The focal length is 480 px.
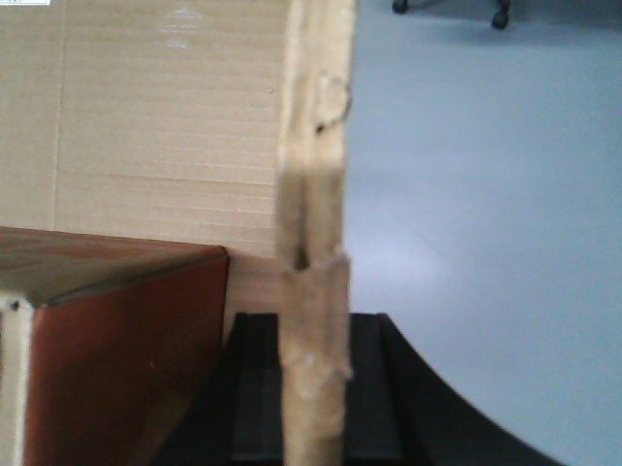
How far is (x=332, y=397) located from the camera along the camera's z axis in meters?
0.070

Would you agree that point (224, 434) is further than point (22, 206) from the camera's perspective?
No

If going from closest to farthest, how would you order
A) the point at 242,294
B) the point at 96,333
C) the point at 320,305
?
the point at 320,305
the point at 96,333
the point at 242,294

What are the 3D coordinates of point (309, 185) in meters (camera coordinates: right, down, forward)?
(0.000, -0.005, 0.073)

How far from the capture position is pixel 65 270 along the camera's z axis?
144 mm

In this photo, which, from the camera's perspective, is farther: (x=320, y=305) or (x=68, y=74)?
(x=68, y=74)

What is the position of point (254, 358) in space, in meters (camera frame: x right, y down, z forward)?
(-0.011, 0.028, 0.094)

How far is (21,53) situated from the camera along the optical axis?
0.271m

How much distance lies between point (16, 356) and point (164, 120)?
0.557 feet

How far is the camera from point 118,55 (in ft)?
0.870

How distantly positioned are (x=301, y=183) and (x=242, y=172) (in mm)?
190

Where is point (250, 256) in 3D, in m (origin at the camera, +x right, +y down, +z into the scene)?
(-0.032, 0.020, 0.255)

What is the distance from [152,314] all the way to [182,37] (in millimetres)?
160

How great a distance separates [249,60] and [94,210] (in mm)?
116

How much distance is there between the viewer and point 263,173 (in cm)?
25.9

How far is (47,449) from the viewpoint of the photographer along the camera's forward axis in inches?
4.76

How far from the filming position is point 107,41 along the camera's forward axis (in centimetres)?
26.6

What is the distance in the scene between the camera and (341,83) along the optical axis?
0.074 m

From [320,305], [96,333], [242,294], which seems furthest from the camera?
[242,294]

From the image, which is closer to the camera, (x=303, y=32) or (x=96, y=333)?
(x=303, y=32)

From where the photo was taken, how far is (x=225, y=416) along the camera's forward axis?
78 millimetres

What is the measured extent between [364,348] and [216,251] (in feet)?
0.480

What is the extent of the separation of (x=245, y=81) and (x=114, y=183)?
90 millimetres
